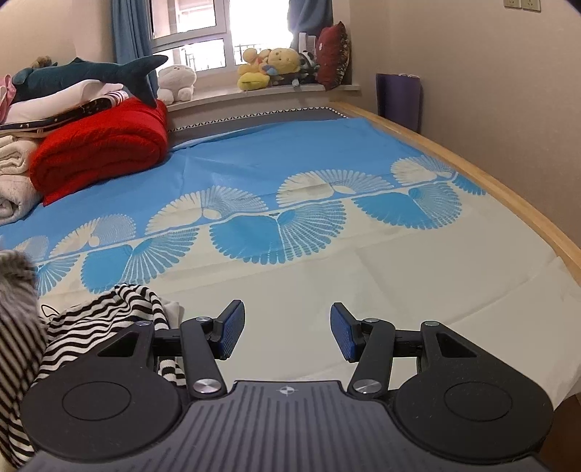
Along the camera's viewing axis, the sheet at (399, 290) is 14.3 inches out.
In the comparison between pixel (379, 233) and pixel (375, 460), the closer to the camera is pixel (375, 460).
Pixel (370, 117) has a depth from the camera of 39.8 inches.
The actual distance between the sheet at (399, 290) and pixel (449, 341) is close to 12.1 inches.
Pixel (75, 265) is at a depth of 18.1 inches.
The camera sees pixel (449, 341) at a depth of 3.0 inches.
